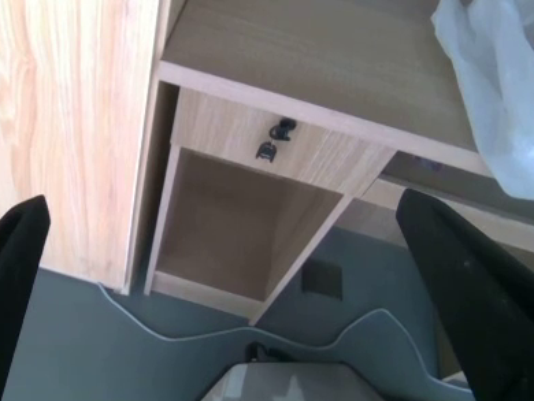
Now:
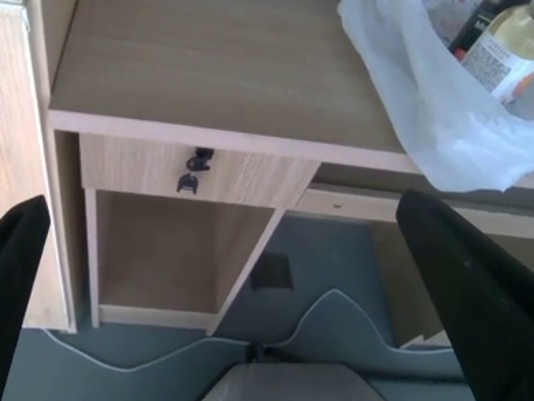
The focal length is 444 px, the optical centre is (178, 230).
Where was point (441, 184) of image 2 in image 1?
[512, 189]
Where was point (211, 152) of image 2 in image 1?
[294, 124]
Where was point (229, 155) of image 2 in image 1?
[310, 130]
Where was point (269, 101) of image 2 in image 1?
[355, 88]
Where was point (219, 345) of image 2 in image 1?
[259, 336]
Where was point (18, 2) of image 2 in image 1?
out of view
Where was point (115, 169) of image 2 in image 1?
[204, 128]
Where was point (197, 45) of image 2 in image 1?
[297, 31]
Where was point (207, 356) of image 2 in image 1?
[245, 343]
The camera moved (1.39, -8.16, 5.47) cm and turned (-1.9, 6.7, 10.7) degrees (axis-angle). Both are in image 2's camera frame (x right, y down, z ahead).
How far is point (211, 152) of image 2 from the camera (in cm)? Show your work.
Same point in image 1: (294, 124)
Lens distortion: small
Without the rotation = (294, 124) rotated by (1.9, -6.7, -10.7) degrees = (218, 96)
Disparity in y = 96 - 152 = -56 px
Pixels from centre = 96 - 230 = -134 px
Depth = (focal length · move down - pixels from centre · move ahead) / disparity = (444 · (-8.16) - (-134) · 5.47) / (-56) = (-3623.04 - (-732.98)) / (-56) = -2890.06 / (-56) = 51.6 cm
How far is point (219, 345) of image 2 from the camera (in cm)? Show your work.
Same point in image 1: (259, 336)
Lens distortion: small
Without the rotation = (259, 336) rotated by (1.9, -6.7, -10.7) degrees = (223, 307)
Disparity in y = 307 - 345 = -38 px
Pixels from centre = 307 - 230 = 77 px
Depth = (focal length · move down - pixels from centre · move ahead) / disparity = (444 · (-8.16) - 77 · 5.47) / (-38) = (-3623.04 - 421.19) / (-38) = -4044.23 / (-38) = 106.4 cm
